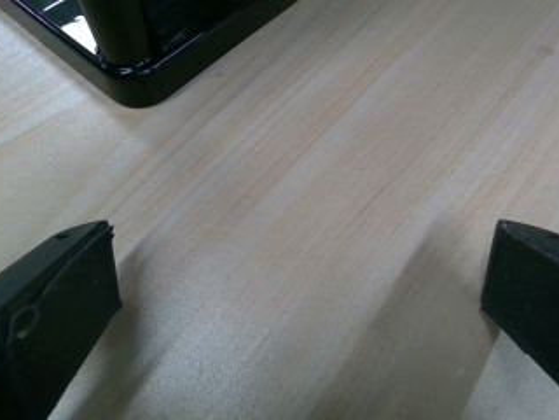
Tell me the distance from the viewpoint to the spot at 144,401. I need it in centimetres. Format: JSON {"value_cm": 8.6}
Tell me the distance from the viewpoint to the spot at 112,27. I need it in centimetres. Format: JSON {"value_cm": 10.3}
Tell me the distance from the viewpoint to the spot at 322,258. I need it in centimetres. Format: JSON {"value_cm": 10.3}
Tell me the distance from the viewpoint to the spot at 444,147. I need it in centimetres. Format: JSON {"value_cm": 12.1}
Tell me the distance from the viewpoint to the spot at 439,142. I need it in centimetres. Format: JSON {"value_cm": 12.2}
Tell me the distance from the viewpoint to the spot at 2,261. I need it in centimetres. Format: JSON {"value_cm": 9.8}
